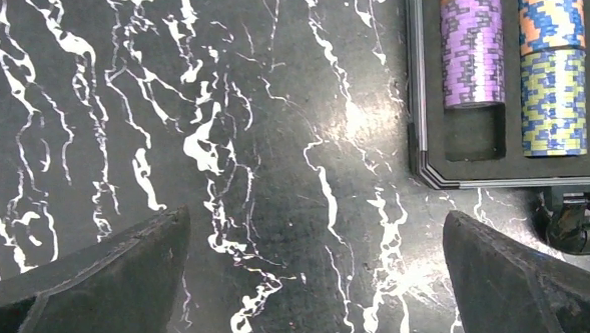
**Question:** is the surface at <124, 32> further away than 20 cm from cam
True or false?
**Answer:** true

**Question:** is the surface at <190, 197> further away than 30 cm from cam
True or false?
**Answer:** true

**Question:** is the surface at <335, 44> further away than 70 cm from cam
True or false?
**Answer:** false

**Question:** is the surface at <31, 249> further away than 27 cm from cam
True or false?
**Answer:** true

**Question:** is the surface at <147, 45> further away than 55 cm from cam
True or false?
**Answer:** false

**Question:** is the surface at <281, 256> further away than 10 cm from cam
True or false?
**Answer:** true

